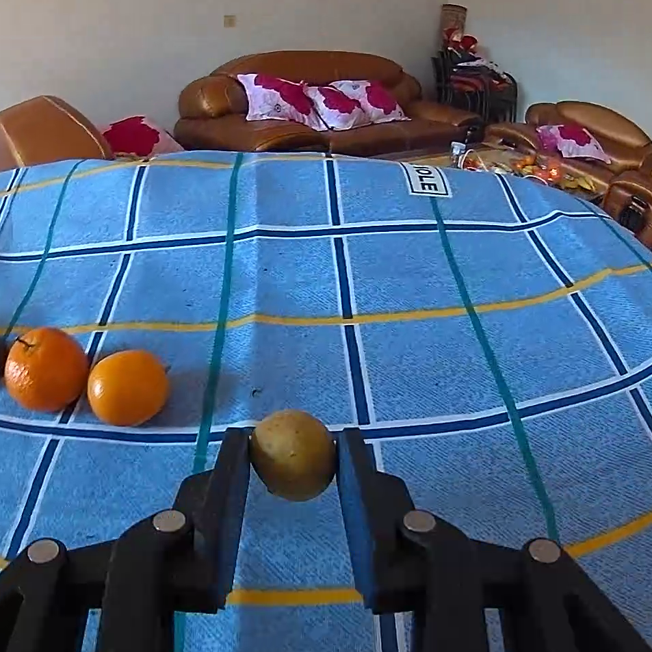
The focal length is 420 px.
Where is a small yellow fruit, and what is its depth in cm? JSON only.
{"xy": [293, 455], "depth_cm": 10.8}
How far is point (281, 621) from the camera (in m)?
0.12
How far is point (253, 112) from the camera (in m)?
2.08
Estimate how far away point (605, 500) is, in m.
0.14
